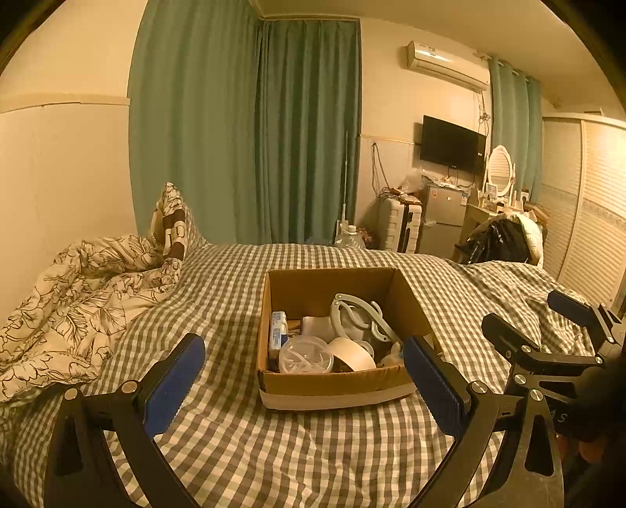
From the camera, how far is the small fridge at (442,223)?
About 1.743 m.
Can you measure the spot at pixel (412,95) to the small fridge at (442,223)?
About 1.237 m.
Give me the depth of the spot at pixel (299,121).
About 1.905 m.
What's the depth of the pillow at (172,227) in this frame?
About 0.476 m.
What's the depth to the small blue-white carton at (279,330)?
About 0.325 m.
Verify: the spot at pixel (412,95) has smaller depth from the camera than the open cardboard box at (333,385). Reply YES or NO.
NO.
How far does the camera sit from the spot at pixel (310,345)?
About 0.276 m.
